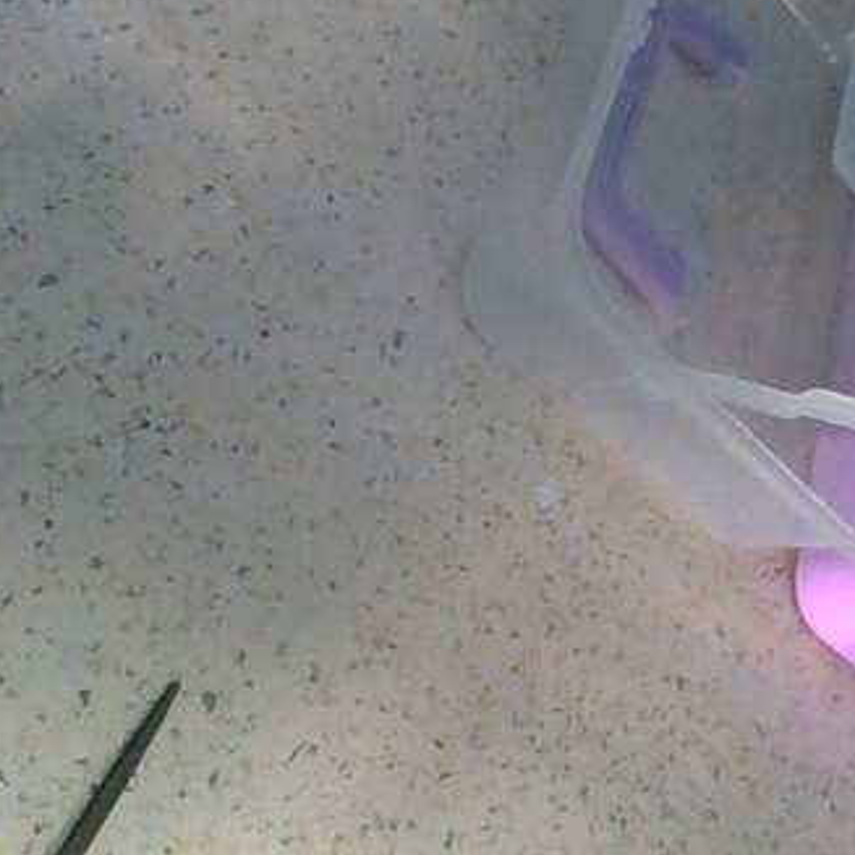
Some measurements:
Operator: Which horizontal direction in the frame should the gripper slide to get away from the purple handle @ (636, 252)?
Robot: left
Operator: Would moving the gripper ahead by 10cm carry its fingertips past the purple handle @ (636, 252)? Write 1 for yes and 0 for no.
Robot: 0
